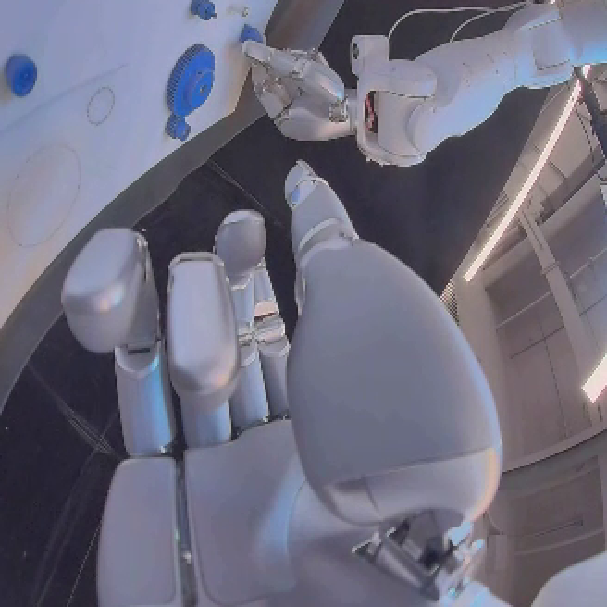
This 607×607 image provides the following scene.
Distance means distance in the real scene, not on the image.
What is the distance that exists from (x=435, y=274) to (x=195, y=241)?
1.189 metres

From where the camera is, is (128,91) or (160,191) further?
(160,191)

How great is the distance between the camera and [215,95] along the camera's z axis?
265 millimetres

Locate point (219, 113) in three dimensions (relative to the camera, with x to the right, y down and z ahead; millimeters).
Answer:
(-127, -220, 310)

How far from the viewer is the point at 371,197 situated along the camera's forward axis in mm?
1042

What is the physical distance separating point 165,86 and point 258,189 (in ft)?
2.397

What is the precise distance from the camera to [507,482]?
3.980ft

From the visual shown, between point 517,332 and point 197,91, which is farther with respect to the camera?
point 517,332

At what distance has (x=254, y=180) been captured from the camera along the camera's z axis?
0.865 metres

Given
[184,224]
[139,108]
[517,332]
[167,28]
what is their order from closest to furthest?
[167,28] < [139,108] < [184,224] < [517,332]

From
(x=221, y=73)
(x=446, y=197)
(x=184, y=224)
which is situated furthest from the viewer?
(x=446, y=197)

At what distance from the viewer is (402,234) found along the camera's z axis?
112.8 centimetres

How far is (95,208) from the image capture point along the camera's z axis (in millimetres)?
172

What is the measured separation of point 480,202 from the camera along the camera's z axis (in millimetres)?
1028

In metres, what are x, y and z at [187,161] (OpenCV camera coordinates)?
(-0.169, -0.159, 0.313)

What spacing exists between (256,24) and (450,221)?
1.175 m

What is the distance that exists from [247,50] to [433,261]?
1.247m

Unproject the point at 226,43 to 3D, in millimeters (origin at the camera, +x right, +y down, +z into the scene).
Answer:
(-89, -229, 208)

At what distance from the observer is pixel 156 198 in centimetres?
28.7

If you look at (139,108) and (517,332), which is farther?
(517,332)

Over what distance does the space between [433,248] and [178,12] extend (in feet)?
4.275

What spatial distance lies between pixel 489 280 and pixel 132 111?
10.946 ft

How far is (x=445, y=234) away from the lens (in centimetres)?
112.3
